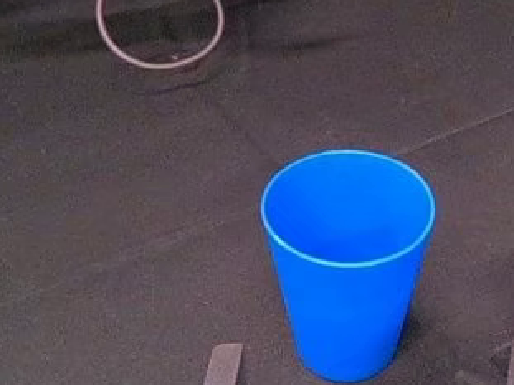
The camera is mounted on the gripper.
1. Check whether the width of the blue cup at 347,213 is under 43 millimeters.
No.
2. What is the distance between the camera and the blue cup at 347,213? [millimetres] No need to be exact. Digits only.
279
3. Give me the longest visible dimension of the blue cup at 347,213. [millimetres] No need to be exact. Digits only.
91
